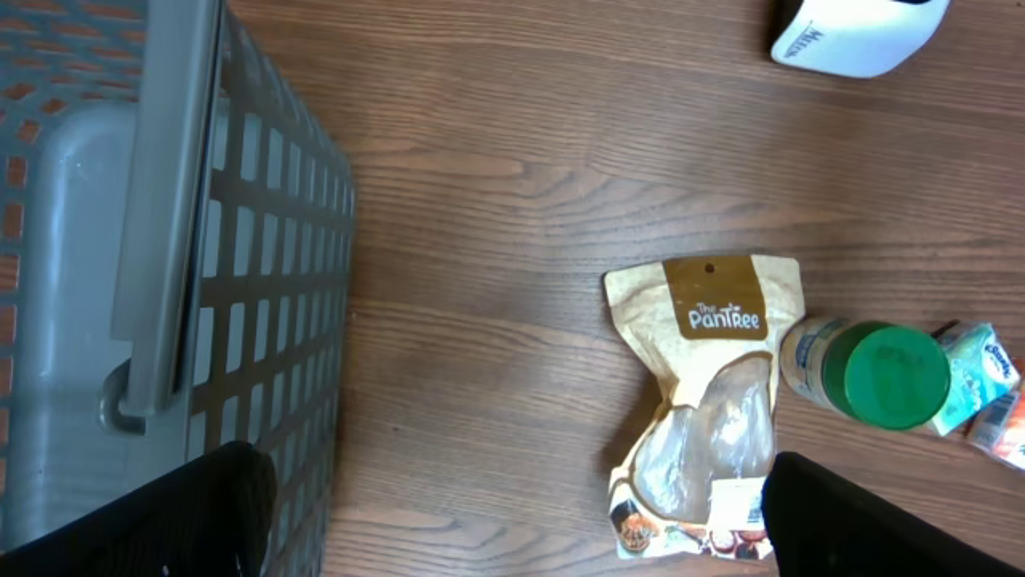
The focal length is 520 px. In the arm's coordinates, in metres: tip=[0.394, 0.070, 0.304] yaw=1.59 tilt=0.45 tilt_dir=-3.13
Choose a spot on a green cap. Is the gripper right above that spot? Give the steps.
Green cap: at (884, 367)
Spot straight below the gripper: (513, 330)
Offset right in the picture ≈ 0.232 m
Offset up in the picture ≈ -0.014 m
Picture right, in the arm's axes = (cos(yaw), sin(yaw)) = (cos(1.59), sin(1.59)) = (-0.019, 1.000)
Picture up, in the arm's axes = (-sin(yaw), cos(yaw)) = (-1.000, -0.019)
Move = offset right * picture right + offset up * picture up = 0.232 * (-0.019, 1.000) + (-0.014) * (-1.000, -0.019) = (0.010, 0.232) m
Goal = tip + move = (0.394, 0.070) + (0.010, 0.232) = (0.404, 0.302) m
Length of the move = sqrt(0.010^2 + 0.232^2) = 0.232 m
Lined up (within 0.02 m)? 0.232 >= 0.02, so no
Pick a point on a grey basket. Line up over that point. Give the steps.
Grey basket: at (176, 183)
Spot straight below the gripper: (513, 330)
Offset right in the picture ≈ -0.088 m
Offset up in the picture ≈ 0.061 m
Picture right, in the arm's axes = (cos(yaw), sin(yaw)) = (cos(1.59), sin(1.59)) = (-0.019, 1.000)
Picture up, in the arm's axes = (-sin(yaw), cos(yaw)) = (-1.000, -0.019)
Move = offset right * picture right + offset up * picture up = -0.088 * (-0.019, 1.000) + 0.061 * (-1.000, -0.019) = (-0.059, -0.089) m
Goal = tip + move = (0.394, 0.070) + (-0.059, -0.089) = (0.335, -0.019) m
Length of the move = sqrt((-0.059)^2 + (-0.089)^2) = 0.107 m
Lined up before moving (within 0.02 m)? 0.107 >= 0.02, so no
